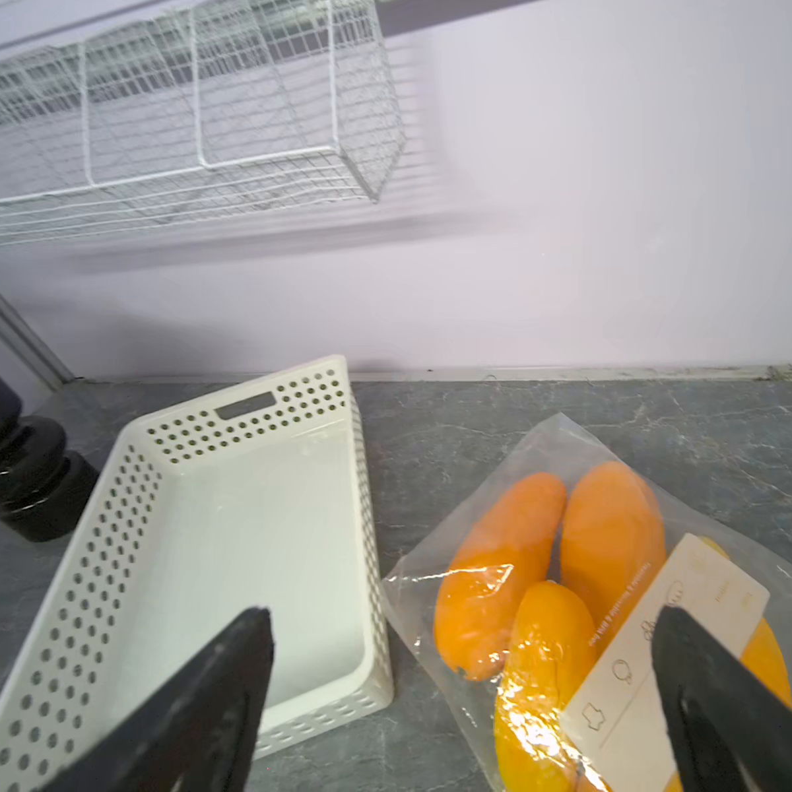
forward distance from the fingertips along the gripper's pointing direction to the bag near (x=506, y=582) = 6.0 in
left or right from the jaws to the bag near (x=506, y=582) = right
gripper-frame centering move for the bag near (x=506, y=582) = right: 1.3 in and down: 6.2 in
